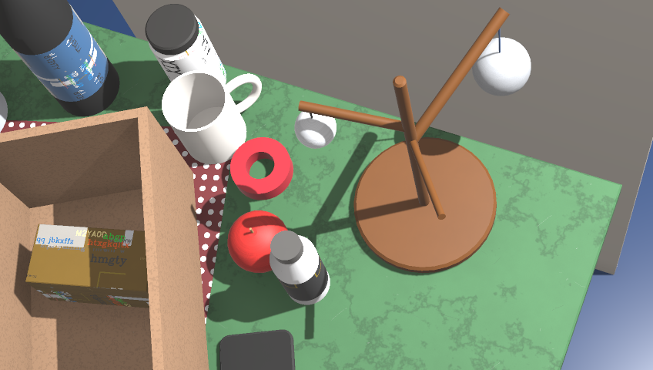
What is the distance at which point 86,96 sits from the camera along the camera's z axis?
1.250m

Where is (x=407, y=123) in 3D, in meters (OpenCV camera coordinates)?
(0.072, -0.054, 0.980)

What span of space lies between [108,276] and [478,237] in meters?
0.381

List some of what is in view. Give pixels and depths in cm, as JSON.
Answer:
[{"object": "bottle", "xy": [299, 267], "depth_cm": 107.4}]

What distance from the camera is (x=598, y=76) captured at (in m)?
1.300

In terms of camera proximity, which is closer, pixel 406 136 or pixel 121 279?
pixel 406 136

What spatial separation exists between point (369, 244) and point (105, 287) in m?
0.274

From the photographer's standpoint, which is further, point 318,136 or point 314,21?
point 314,21

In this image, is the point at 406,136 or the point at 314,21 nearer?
the point at 406,136

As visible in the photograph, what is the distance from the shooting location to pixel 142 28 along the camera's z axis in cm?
172.3

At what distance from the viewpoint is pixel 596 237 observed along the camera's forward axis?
114.3 cm

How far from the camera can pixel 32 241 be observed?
123.8cm

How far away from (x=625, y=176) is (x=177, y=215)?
0.689 meters

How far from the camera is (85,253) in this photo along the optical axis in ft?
3.756

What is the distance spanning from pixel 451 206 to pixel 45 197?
447mm

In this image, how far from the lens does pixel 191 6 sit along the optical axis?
5.166 feet

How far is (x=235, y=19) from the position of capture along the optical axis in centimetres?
155.7

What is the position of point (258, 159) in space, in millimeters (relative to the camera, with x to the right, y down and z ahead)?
(-76, -29, 1234)
